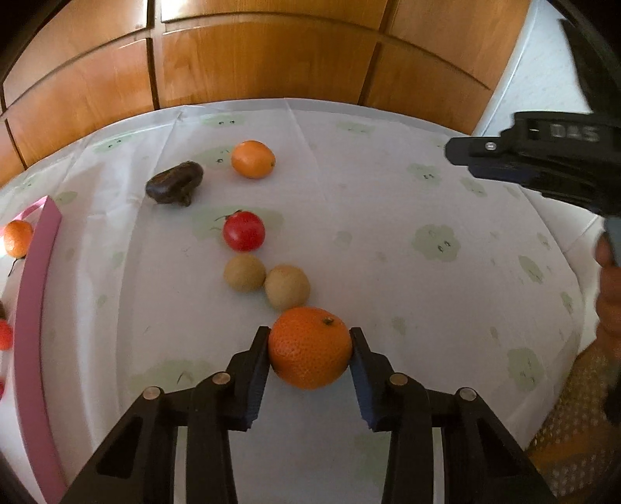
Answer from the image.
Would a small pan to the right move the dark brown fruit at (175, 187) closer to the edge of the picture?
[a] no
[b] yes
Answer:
[b] yes
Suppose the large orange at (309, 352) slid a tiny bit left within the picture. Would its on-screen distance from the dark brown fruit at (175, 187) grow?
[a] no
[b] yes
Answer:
[a] no
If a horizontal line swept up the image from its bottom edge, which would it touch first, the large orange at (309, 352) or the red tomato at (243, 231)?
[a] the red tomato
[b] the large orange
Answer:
[b] the large orange
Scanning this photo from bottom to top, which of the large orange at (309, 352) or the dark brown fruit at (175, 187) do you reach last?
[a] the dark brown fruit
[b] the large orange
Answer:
[a] the dark brown fruit
